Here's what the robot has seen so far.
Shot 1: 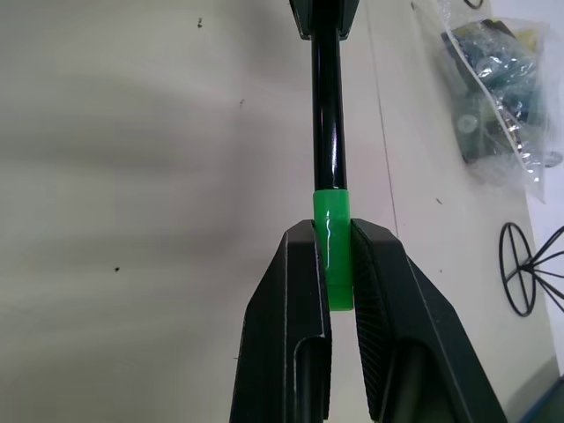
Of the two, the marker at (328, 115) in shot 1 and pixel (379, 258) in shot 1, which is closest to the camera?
Pixel (379, 258) in shot 1.

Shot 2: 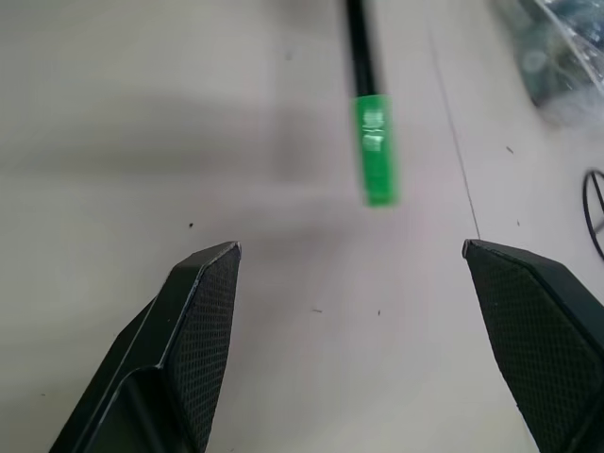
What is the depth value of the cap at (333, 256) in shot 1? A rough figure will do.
~9 cm.

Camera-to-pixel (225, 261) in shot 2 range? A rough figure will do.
~9 cm.

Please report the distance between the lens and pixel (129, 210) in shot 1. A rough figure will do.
~16 cm.

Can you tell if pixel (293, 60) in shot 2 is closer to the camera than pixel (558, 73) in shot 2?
Yep.

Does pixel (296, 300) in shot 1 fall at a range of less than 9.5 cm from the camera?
Yep.

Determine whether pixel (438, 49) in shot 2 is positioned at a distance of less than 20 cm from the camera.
Nope.

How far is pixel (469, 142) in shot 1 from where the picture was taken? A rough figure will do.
~44 cm.

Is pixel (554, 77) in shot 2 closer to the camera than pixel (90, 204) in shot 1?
Nope.

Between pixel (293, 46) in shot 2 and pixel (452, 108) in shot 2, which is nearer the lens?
Pixel (293, 46) in shot 2.

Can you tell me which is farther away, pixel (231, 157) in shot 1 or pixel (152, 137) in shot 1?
Pixel (231, 157) in shot 1.

